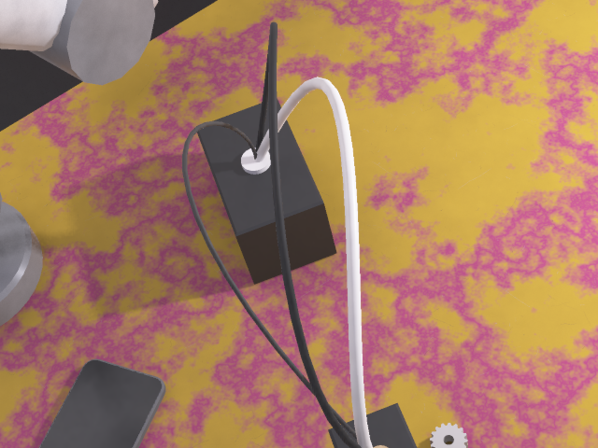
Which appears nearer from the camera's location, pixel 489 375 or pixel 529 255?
pixel 489 375

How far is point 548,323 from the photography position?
0.871 meters

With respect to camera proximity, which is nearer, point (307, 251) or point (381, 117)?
point (307, 251)

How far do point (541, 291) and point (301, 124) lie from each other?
287 millimetres

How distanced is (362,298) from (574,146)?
238mm

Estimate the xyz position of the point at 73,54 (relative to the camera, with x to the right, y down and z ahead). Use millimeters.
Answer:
(-195, -147, 940)

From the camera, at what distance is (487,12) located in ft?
3.532

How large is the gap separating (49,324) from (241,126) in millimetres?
242

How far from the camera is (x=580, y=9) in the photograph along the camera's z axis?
1058 mm

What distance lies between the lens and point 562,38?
40.96 inches

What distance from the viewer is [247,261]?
0.908 meters

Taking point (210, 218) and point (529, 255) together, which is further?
point (210, 218)

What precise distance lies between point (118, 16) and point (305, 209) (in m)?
0.253

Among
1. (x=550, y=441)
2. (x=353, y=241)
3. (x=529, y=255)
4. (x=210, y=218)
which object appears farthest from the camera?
(x=210, y=218)

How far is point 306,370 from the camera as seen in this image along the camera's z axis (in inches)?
23.90

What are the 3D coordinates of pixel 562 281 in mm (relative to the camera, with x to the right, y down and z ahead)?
(216, 47, 890)

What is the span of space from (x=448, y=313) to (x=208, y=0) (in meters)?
1.784

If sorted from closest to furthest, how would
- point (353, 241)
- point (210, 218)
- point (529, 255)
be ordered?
point (353, 241)
point (529, 255)
point (210, 218)

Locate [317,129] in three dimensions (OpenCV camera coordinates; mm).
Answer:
(17, -90, 1028)

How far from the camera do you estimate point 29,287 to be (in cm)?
96.3

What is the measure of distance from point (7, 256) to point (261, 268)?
0.751 feet

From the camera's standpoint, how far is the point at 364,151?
3.289 ft

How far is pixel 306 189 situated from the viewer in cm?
89.0
